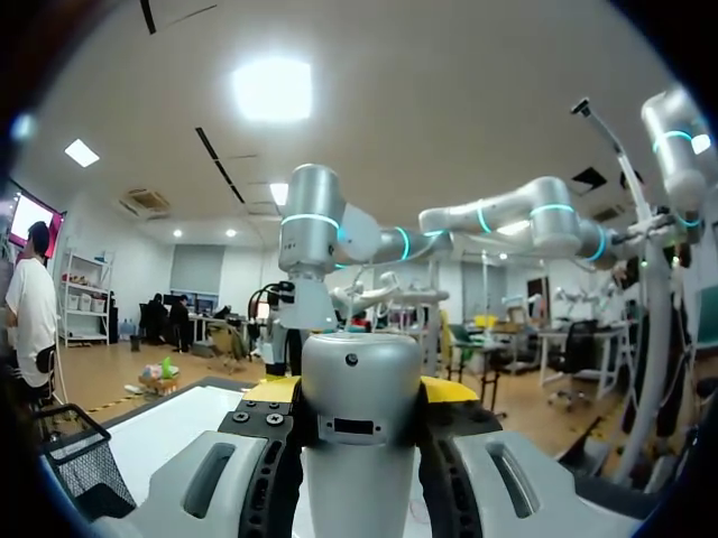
* **larger camera distance the spot at 515,155 or the spot at 231,224:** the spot at 231,224
* **distant one of the spot at 300,187, the spot at 204,346:** the spot at 204,346
* **the spot at 467,175 distance from viewpoint:** 2.49 m
* **measured depth of the spot at 465,158:** 2.20 m
